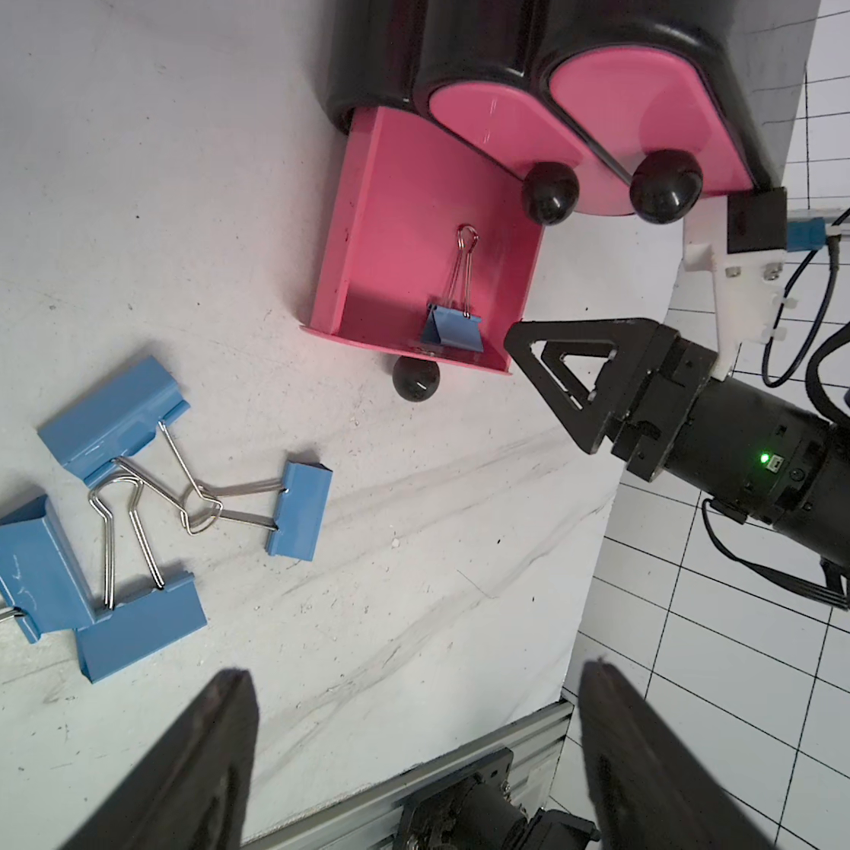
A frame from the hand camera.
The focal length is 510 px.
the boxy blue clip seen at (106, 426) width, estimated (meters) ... 0.031
